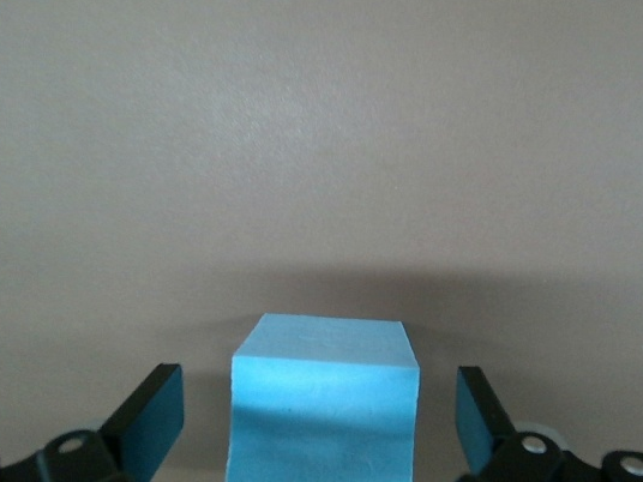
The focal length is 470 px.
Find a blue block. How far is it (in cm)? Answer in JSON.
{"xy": [324, 386], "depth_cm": 14.3}
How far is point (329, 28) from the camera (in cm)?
19.5
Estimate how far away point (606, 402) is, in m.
0.200
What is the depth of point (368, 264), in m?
0.198
